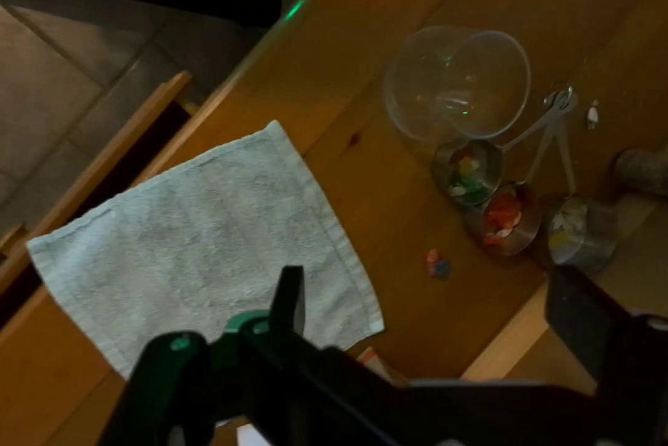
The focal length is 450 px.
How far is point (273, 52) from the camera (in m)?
0.37
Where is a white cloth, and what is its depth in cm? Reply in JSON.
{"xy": [167, 262], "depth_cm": 38.1}
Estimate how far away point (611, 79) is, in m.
0.47
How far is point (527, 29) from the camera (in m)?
0.43
